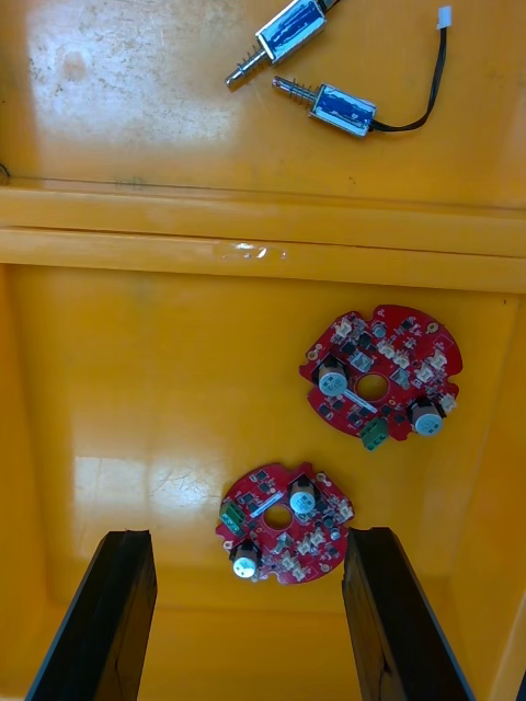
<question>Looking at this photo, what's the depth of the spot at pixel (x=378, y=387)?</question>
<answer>It's 264 mm away.</answer>
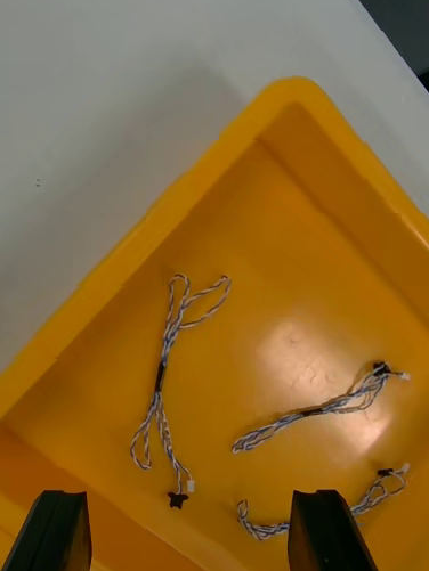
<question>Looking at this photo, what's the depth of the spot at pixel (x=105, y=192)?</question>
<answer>It's 299 mm away.</answer>
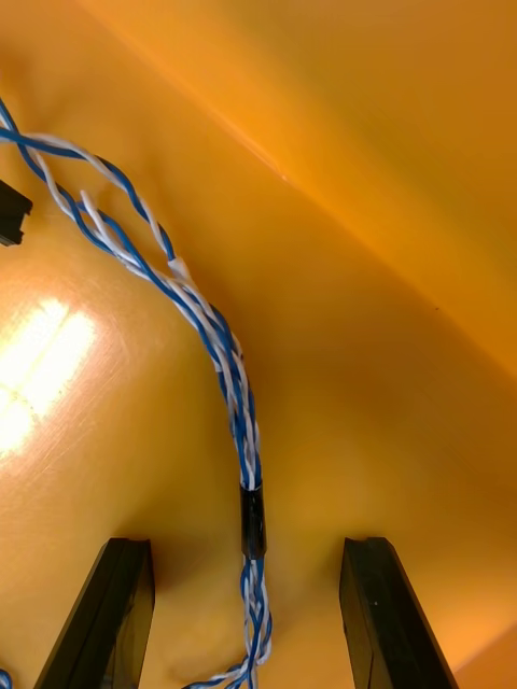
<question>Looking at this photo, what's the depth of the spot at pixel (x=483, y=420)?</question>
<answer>It's 91 mm away.</answer>
